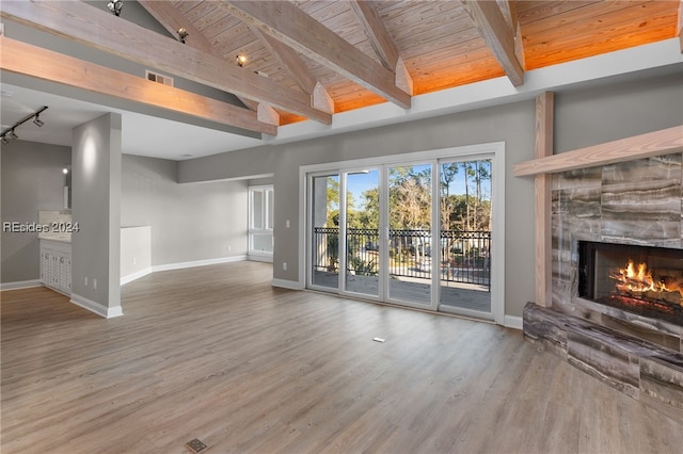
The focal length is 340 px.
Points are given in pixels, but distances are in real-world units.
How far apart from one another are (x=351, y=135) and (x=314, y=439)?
171 inches

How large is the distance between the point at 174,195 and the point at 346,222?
5.21 m

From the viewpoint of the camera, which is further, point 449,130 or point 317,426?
point 449,130

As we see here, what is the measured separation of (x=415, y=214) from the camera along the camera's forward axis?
484cm

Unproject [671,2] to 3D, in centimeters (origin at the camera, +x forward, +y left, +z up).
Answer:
(286, -275, 187)

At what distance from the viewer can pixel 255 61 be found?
16.5 ft

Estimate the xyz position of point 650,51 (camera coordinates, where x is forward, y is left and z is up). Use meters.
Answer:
(3.02, -2.72, 1.54)

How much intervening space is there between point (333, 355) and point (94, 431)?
1.79 m

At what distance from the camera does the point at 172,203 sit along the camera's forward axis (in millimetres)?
8516

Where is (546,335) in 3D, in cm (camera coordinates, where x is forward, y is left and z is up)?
(330, -197, -104)

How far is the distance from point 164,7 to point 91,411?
185 inches

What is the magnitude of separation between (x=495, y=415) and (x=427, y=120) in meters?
3.60

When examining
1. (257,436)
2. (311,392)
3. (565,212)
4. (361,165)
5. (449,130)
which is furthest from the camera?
(361,165)

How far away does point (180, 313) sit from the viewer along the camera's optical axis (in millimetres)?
4535

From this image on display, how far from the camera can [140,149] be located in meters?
7.02

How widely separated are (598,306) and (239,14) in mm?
3824

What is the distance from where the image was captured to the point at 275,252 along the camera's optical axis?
6.39 meters

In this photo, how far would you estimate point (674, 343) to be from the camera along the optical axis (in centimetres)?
255

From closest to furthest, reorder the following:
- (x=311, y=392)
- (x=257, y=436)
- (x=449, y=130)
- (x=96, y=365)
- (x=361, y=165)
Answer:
(x=257, y=436)
(x=311, y=392)
(x=96, y=365)
(x=449, y=130)
(x=361, y=165)

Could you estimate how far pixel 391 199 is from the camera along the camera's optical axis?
5.08 meters

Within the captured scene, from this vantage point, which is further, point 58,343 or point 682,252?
point 58,343

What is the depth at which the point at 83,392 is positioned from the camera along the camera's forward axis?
2.47 meters

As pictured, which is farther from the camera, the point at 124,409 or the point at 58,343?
the point at 58,343
